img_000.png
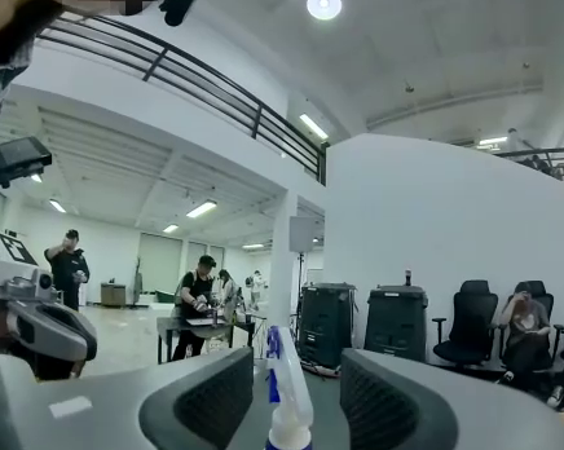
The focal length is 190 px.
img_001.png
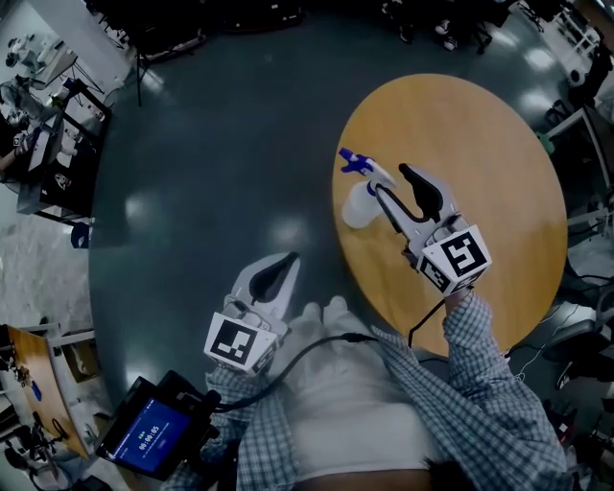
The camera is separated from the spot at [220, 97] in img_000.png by 223 centimetres.
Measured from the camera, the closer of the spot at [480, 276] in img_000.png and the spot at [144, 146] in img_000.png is the spot at [480, 276] in img_000.png.
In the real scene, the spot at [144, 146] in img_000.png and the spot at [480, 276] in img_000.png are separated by 398 centimetres, point to point.
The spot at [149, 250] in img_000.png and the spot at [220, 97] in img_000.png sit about 483 centimetres from each other.
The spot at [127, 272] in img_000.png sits 469 centimetres from the camera.
